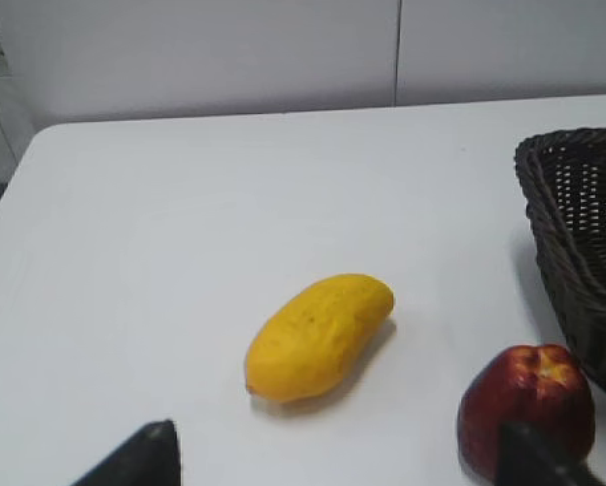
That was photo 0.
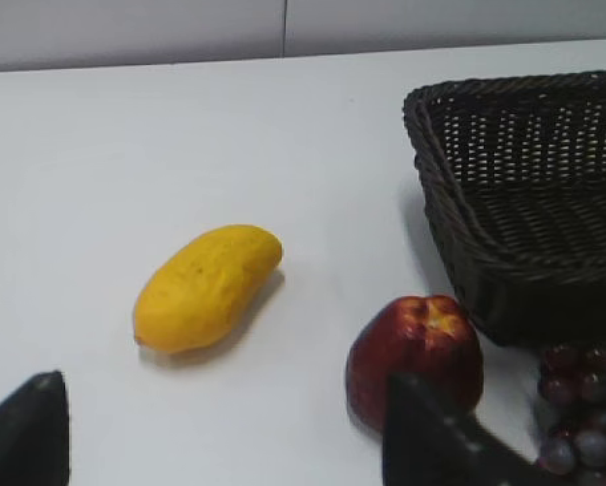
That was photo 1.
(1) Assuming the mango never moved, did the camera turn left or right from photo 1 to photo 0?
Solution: left
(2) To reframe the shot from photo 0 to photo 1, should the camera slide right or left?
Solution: right
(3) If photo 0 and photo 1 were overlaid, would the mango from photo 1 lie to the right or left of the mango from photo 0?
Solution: left
